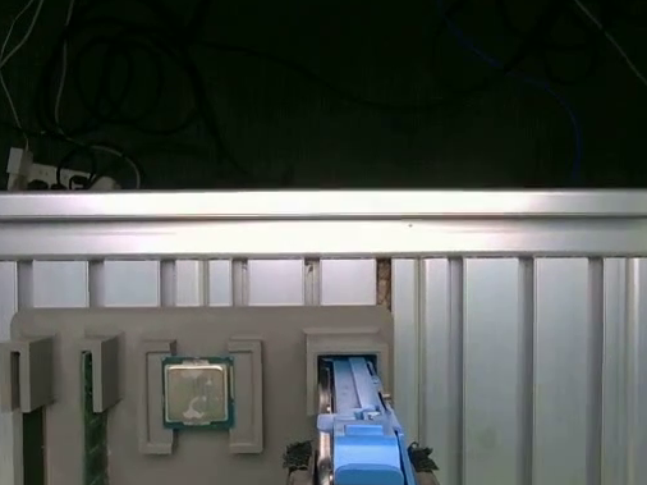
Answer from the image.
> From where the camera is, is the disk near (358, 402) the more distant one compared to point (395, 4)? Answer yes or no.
No.
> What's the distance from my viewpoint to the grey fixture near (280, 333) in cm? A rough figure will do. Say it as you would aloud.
Twenty-seven centimetres.
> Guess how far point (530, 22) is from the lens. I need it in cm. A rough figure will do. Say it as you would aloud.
One hundred twelve centimetres.
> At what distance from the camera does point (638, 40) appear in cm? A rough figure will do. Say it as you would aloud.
One hundred thirteen centimetres.
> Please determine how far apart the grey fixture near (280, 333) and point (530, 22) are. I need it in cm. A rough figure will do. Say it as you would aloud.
One hundred eleven centimetres.
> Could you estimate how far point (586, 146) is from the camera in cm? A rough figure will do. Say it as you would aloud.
One hundred twelve centimetres.
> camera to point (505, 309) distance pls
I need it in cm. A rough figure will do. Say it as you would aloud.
Twenty-eight centimetres.
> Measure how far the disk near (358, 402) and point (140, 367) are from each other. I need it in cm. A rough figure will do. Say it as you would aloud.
Fourteen centimetres.
